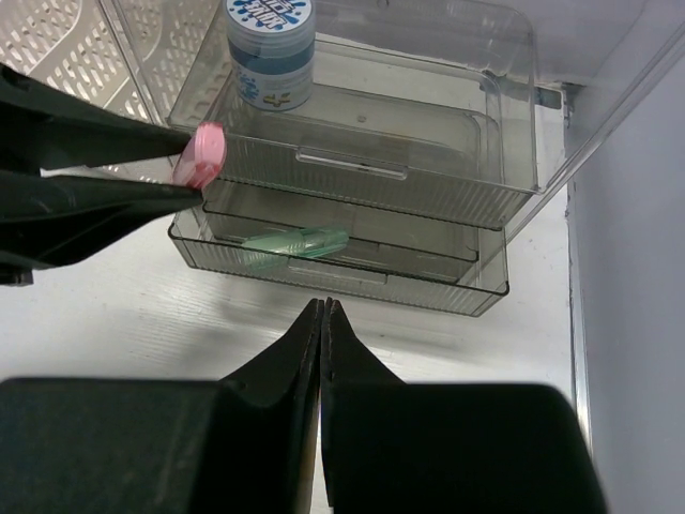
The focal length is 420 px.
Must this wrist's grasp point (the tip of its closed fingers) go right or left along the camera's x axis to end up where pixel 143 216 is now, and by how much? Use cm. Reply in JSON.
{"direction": "left", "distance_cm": 9.6}

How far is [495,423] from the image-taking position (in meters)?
0.032

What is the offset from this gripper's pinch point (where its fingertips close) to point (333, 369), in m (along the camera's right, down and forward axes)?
(0.004, 0.005, -0.065)

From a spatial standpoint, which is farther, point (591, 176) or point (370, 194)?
point (591, 176)

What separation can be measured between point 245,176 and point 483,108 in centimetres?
21.6

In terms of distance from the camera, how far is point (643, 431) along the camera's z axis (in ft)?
1.115

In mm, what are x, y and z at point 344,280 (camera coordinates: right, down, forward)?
(1, 12, 299)

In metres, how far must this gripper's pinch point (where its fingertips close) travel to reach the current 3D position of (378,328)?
0.239

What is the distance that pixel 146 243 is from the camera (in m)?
0.400

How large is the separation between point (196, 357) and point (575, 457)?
36.3 centimetres

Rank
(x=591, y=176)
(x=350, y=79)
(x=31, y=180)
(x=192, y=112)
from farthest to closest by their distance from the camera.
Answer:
(x=591, y=176) > (x=350, y=79) > (x=192, y=112) > (x=31, y=180)

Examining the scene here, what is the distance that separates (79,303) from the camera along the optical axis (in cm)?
37.0

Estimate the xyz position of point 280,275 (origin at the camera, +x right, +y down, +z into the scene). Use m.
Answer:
(-0.047, 0.009, 0.319)

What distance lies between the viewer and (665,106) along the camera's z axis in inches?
15.69

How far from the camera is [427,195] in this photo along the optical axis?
0.284 m

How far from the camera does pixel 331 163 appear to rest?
262mm

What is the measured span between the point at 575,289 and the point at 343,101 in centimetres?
29.3

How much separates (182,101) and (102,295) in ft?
0.651

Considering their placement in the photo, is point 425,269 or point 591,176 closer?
point 425,269

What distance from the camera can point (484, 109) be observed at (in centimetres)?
36.6

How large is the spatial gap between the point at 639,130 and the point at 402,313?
0.313 metres

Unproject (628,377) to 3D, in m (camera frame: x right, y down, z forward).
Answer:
(0.254, 0.101, 0.368)

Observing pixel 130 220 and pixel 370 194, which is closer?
pixel 130 220

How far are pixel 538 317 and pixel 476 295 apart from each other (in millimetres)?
141

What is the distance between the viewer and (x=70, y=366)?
1.135ft

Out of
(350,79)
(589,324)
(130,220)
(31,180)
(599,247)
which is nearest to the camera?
(31,180)

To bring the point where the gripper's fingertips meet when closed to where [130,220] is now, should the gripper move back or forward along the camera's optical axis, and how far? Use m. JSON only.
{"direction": "forward", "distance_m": 0.063}
